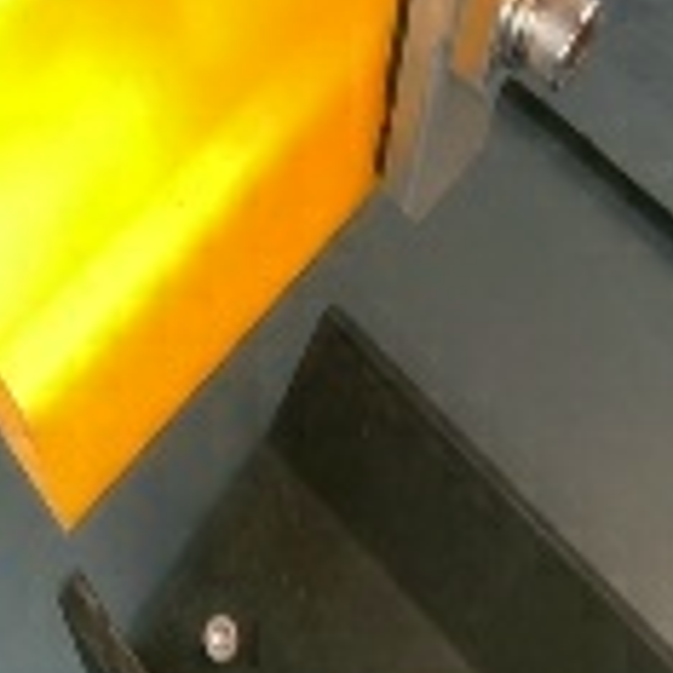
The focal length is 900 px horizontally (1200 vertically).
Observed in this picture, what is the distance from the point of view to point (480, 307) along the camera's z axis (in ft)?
1.071

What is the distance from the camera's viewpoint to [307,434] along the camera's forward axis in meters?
0.285

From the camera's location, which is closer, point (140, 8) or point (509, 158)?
point (140, 8)

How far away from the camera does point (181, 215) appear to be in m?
0.109

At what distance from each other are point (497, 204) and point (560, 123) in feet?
0.135

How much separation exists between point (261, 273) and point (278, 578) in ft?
0.531

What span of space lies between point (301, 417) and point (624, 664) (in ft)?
0.337

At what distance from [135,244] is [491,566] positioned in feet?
0.602

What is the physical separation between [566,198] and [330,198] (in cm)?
23.4

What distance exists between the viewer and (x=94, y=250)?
0.109 meters

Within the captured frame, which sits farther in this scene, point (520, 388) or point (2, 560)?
point (520, 388)

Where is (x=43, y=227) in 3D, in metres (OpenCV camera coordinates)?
(-0.037, -0.010, 0.109)

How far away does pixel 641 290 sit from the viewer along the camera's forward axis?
1.107 ft

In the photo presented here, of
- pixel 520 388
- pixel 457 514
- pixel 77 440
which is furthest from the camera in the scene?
pixel 520 388

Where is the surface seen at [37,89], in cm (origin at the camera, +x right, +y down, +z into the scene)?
(-4.0, -2.5, 11.5)

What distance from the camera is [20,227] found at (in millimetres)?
109

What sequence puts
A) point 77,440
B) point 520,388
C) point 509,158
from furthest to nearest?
point 509,158 > point 520,388 > point 77,440

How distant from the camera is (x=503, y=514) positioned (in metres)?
0.264

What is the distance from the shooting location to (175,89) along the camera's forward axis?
0.396ft

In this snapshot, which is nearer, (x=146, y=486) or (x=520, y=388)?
(x=146, y=486)

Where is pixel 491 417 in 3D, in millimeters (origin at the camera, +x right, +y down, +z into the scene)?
(51, 19, 312)

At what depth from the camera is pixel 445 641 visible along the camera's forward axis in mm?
277
